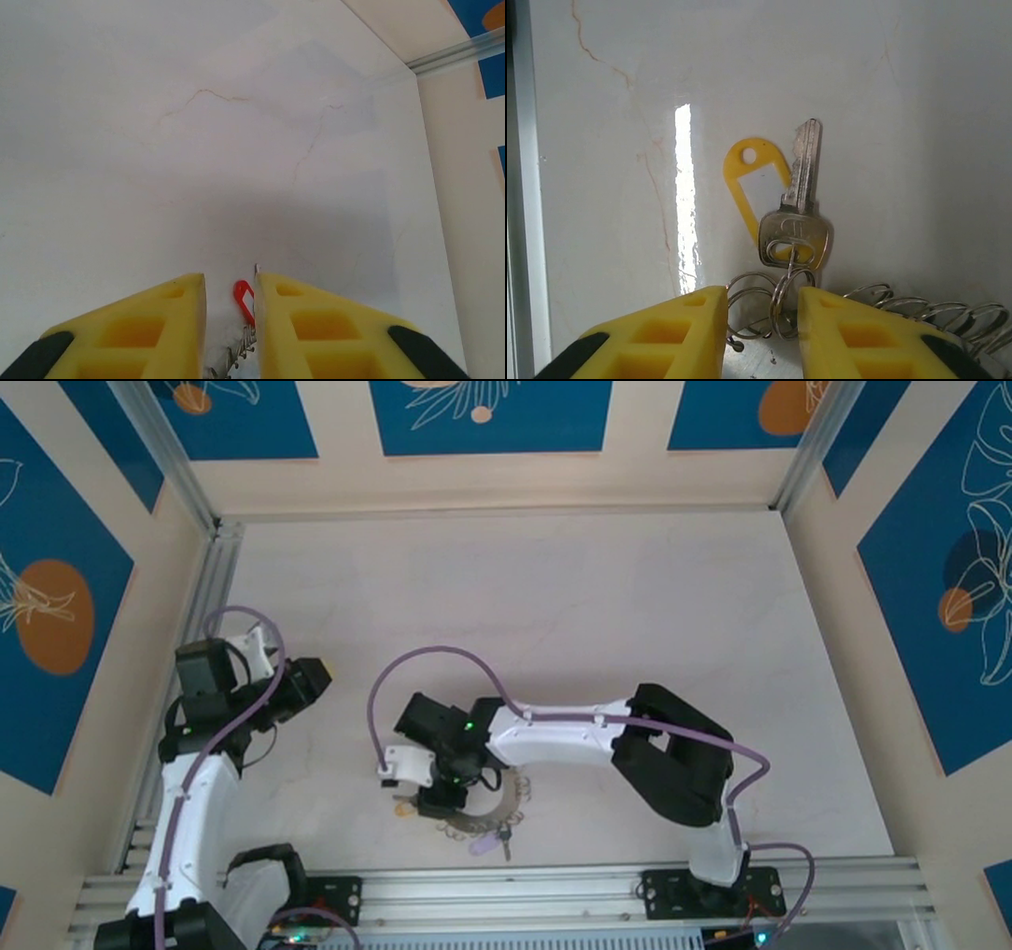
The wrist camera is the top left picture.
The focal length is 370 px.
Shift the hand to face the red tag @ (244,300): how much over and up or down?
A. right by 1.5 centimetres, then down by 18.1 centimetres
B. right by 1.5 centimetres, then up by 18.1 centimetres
A
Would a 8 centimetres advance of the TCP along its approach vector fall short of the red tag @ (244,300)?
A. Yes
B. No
A
